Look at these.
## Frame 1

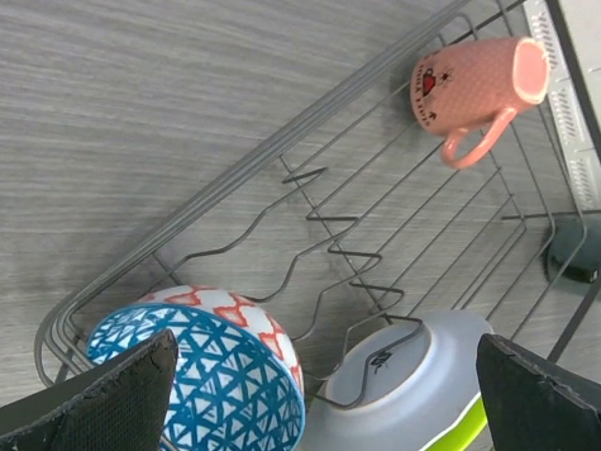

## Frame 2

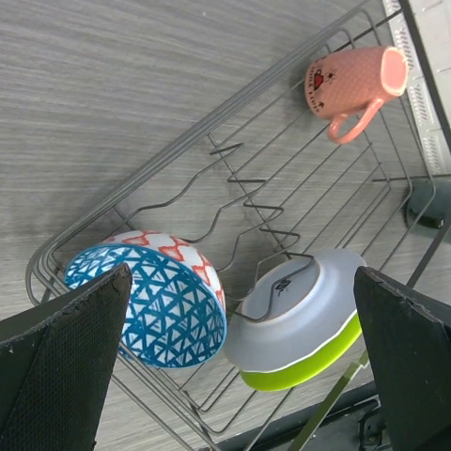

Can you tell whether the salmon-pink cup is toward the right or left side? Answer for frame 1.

right

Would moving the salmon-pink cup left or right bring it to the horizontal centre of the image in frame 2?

left

